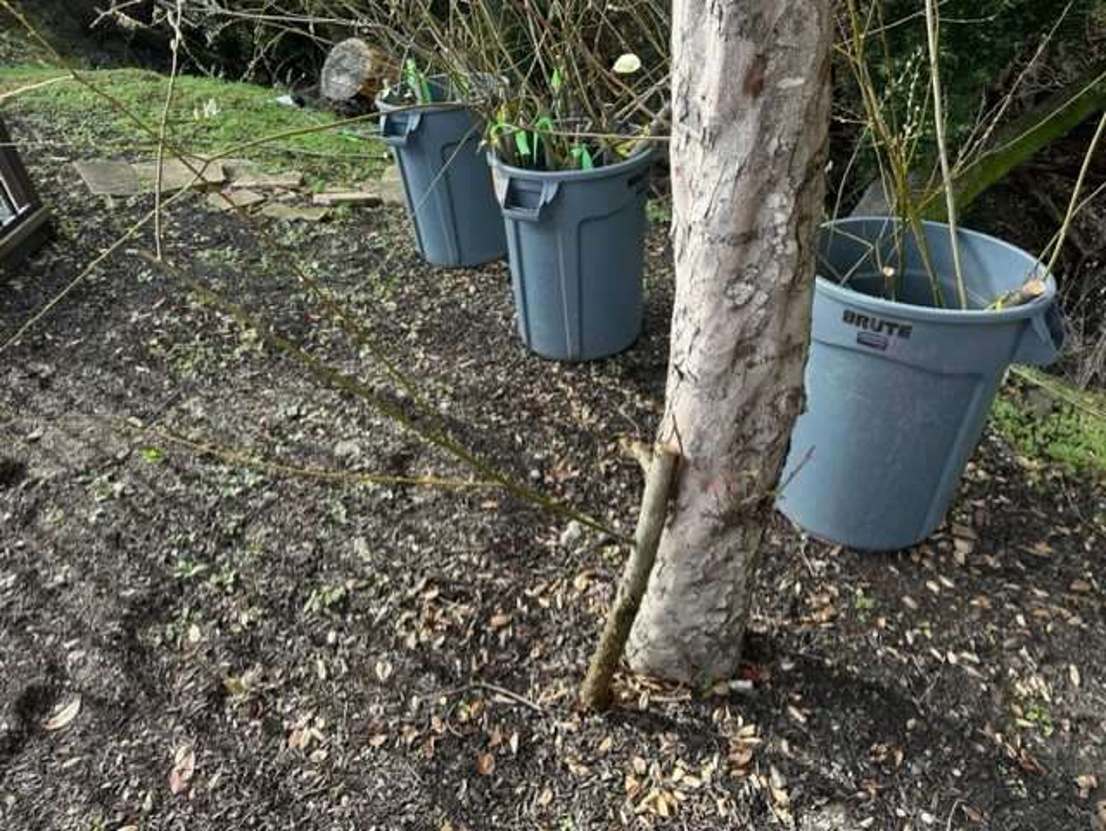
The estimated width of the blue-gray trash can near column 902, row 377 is 1.5 feet.
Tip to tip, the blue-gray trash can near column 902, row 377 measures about 2.7 feet.
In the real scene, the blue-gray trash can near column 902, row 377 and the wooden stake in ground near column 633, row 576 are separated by 2.7 feet, point to point.
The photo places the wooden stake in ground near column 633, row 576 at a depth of 6.2 feet.
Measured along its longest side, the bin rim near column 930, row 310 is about 1.7 feet.
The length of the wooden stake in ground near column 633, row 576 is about 1.8 feet.
